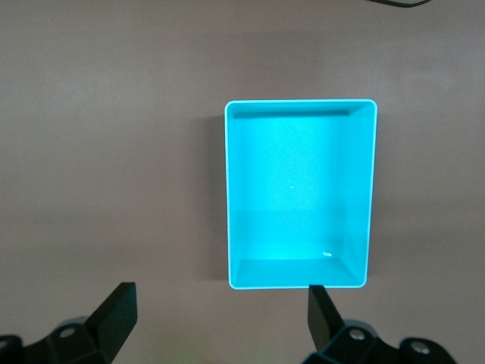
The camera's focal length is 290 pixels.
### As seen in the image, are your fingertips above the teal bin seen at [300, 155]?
No.

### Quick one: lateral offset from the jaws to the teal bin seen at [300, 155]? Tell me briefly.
About 4.8 in right.

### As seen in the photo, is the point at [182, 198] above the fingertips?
Yes.

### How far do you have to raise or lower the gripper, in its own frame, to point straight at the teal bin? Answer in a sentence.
I'd say 2.6 in up.

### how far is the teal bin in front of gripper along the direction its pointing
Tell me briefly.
16.1 in or so.

